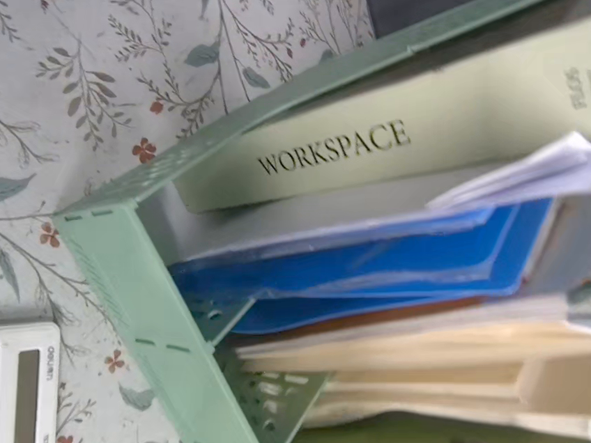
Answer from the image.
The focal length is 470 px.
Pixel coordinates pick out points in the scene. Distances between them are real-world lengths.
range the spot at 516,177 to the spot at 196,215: 23.5 centimeters.
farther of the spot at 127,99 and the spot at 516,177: The spot at 127,99.
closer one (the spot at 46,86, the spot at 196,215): The spot at 46,86.
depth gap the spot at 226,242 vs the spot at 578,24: 10.2 centimeters.
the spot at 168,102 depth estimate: 33.7 centimeters.
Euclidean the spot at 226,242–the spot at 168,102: 13.7 centimeters.
